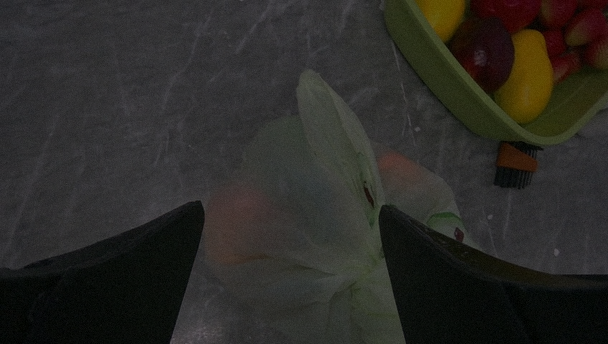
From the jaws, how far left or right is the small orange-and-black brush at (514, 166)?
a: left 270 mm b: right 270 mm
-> b
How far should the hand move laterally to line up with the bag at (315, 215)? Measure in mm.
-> Right 15 mm.
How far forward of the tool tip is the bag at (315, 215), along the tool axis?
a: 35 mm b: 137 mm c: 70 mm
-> a
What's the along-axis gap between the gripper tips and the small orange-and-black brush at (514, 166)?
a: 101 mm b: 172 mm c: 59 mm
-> b
